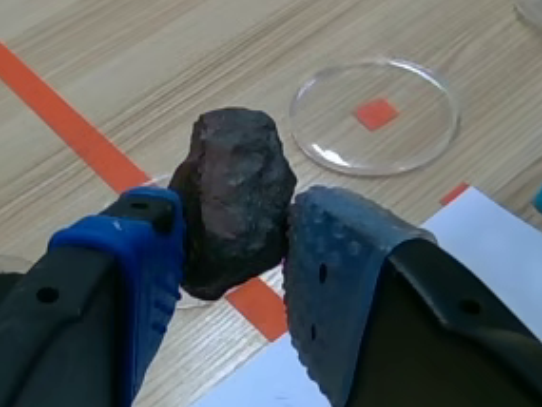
1. depth from camera for the dark rock at (225, 193)
[a] 7.1 cm
[b] 15.1 cm
b
2. Quick one: depth of point (130, 267)?
[a] 5.4 cm
[b] 11.7 cm
[c] 2.5 cm
[d] 1.2 cm
b
3. How long would a straight line from point (432, 137) to point (25, 99) be?
[a] 53.4 cm
[b] 5.7 cm
[c] 12.0 cm
[d] 25.3 cm
d
4. How much distance separates the camera from point (432, 137)?
[a] 42.5 cm
[b] 24.3 cm
[c] 74.5 cm
[d] 130.5 cm
a
